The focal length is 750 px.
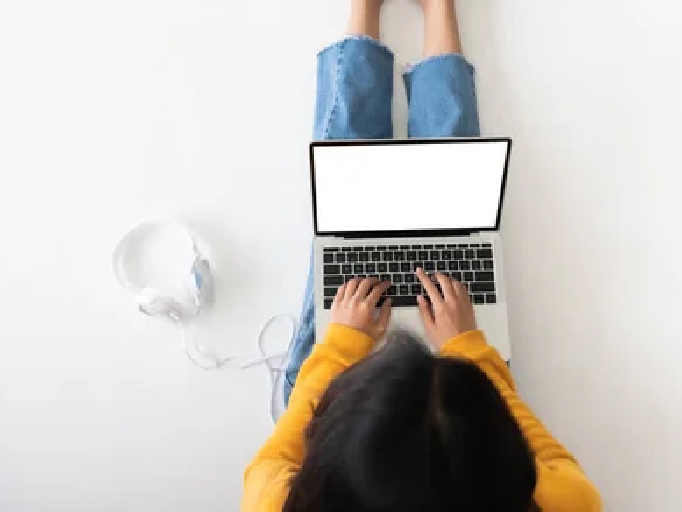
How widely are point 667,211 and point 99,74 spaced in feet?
2.76

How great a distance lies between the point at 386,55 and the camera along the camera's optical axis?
1.06m

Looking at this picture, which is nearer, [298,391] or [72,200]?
[298,391]

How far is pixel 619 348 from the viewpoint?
99cm

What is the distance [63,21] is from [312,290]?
561mm

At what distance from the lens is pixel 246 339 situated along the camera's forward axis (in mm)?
1008

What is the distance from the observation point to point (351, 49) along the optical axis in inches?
40.8

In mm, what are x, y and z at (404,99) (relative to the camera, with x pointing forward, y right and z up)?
(1083, 92, 229)

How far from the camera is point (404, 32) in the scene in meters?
1.11

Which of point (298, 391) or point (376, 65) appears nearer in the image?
point (298, 391)

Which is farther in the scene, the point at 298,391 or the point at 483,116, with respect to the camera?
the point at 483,116

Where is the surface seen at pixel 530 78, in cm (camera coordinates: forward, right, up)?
(109, 28, 26)

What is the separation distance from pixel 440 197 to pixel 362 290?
0.49ft

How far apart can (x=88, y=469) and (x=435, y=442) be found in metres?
0.61

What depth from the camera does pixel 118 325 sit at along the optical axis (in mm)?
1021

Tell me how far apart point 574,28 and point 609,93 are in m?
0.11

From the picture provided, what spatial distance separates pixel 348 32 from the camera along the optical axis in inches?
42.2

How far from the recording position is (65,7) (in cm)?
113

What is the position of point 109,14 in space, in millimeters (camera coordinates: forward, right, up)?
(1126, -340, 356)

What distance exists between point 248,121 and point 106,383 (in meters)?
0.41

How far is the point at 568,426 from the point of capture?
971mm
